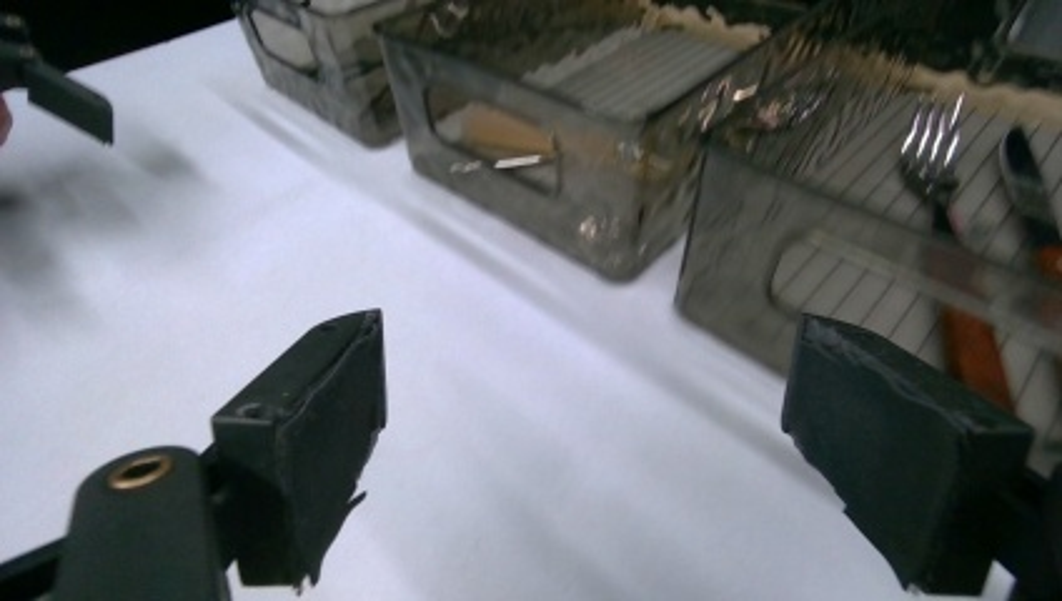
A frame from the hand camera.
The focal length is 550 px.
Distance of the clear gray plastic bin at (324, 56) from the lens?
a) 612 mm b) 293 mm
b
